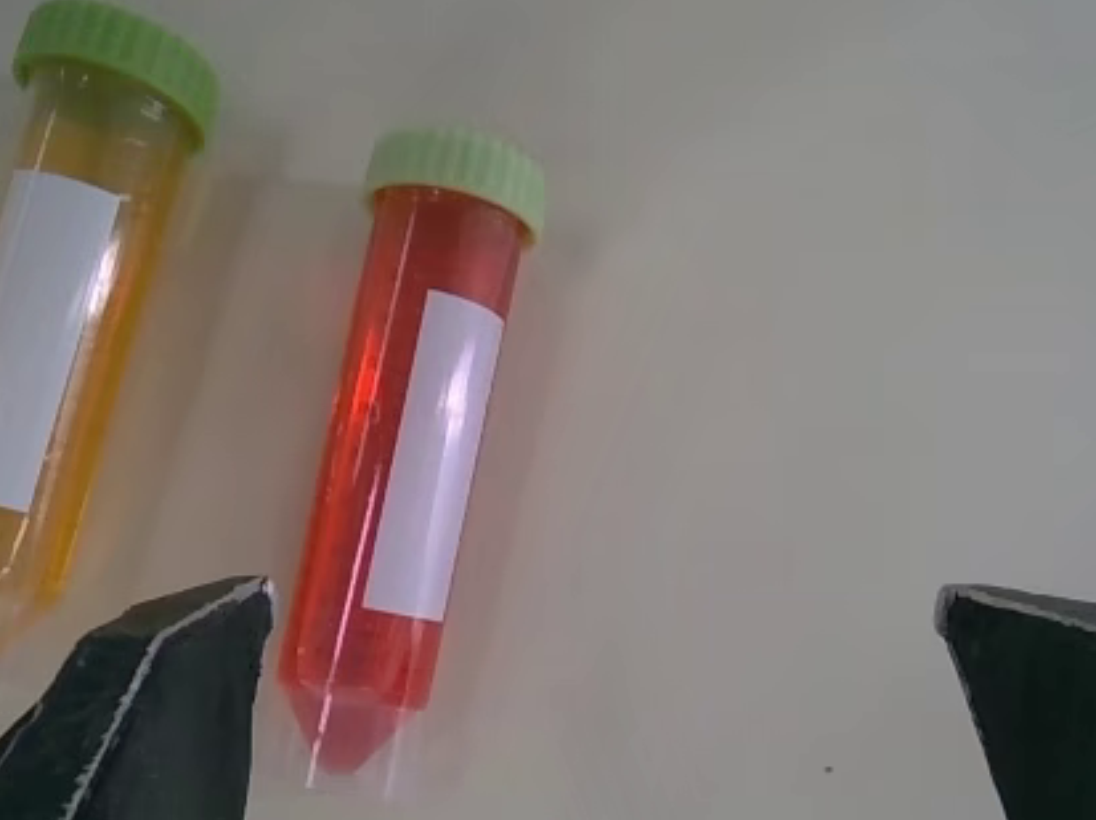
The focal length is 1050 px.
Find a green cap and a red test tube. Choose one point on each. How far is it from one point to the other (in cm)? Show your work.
Green cap: pixel (104, 35), depth ≈ 18.0 cm
Red test tube: pixel (457, 195), depth ≈ 18.9 cm
Difference in the image plane ≈ 6.6 cm
Depth difference = 18.9 - 18.0 = 0.9 cm
Distance = √(difference in the image plane² + depth difference²) = √(6.6² + 0.9²) = 6.7 cm
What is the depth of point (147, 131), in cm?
18.7
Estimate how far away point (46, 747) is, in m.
0.066
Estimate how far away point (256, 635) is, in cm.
10.0
